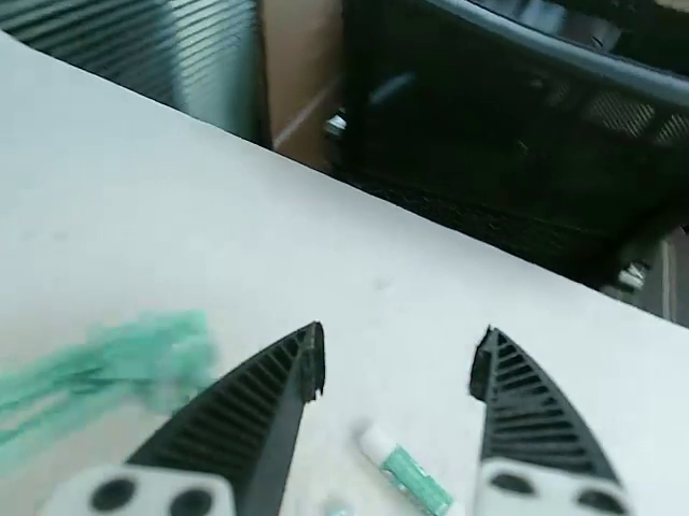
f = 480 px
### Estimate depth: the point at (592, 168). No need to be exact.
0.52 m

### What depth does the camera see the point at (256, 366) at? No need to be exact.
0.11 m

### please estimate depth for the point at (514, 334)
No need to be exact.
0.41 m

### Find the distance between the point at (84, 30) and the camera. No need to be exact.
0.76 m

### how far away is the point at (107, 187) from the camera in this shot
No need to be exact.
0.45 m

